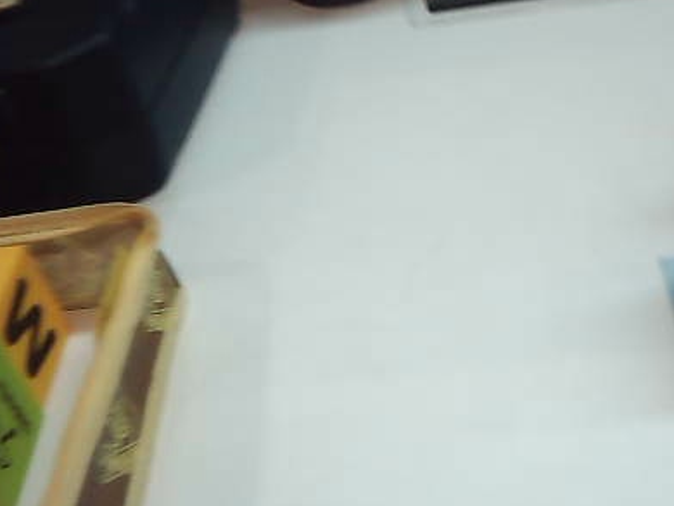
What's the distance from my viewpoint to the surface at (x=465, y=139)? 0.443 m
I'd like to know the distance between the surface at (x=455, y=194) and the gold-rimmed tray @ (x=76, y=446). 0.228 m
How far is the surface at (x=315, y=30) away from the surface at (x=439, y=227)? 0.258 m
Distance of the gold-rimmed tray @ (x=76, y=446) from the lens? 0.252 m
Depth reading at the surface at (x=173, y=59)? 0.464 m
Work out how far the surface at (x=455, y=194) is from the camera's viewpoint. 0.403 m
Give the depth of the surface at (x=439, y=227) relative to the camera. 0.385 m
